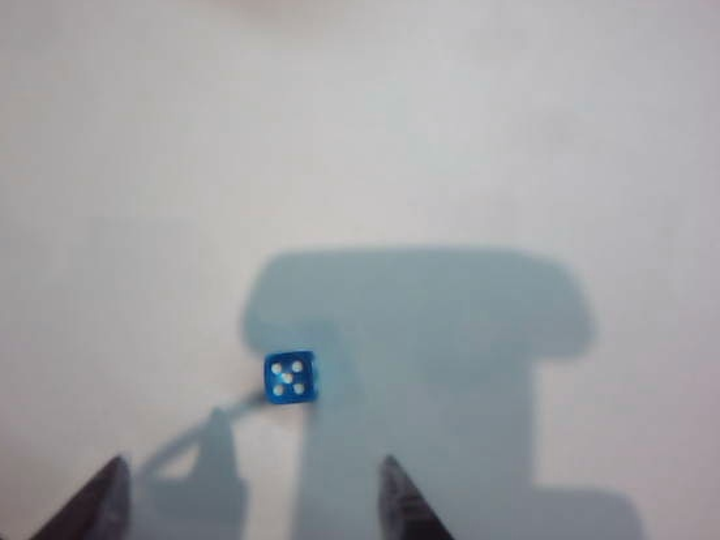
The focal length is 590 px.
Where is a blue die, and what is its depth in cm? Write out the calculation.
Pixel: (291, 376)
Endpoints: (287, 352), (291, 403)
Apparent size = √((291 - 287)² + (403 - 352)²) = 51 px
True size ≈ 1.1 cm
Distance from the camera = focal length × true size / apparent size = 590 × 1.1 / 51 = 12.7 cm
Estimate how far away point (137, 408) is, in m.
0.149
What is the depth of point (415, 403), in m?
0.142
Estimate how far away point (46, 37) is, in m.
0.173
